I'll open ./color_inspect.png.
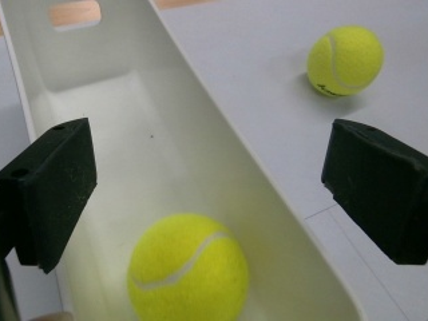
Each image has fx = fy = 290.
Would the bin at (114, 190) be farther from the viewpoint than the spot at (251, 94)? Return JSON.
{"answer": false}
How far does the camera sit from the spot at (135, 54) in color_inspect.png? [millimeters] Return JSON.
{"answer_mm": 263}
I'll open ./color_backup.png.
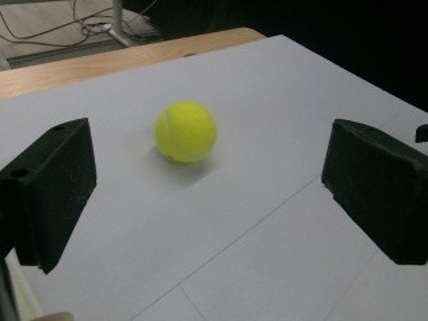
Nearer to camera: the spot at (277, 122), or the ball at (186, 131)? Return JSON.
{"answer": "ball at (186, 131)"}
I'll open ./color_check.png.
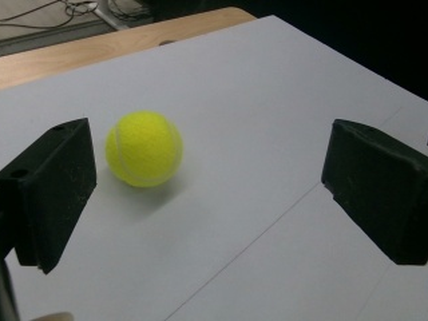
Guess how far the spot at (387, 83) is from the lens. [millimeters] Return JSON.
{"answer_mm": 510}
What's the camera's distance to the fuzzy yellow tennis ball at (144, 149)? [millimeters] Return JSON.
{"answer_mm": 222}
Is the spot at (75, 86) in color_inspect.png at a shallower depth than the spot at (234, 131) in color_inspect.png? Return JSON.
{"answer": false}
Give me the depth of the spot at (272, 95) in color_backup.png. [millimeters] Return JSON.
{"answer_mm": 477}
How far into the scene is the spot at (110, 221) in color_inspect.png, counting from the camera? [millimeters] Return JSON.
{"answer_mm": 204}
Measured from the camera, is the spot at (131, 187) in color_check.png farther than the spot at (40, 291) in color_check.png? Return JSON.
{"answer": true}
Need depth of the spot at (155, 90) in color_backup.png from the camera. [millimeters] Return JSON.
{"answer_mm": 417}
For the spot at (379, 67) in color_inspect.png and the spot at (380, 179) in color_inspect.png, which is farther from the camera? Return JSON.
{"answer": "spot at (379, 67) in color_inspect.png"}
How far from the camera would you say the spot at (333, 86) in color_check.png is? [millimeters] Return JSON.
{"answer_mm": 465}
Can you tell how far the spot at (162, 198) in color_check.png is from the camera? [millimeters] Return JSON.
{"answer_mm": 261}
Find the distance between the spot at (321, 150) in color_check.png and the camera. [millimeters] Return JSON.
{"answer_mm": 357}
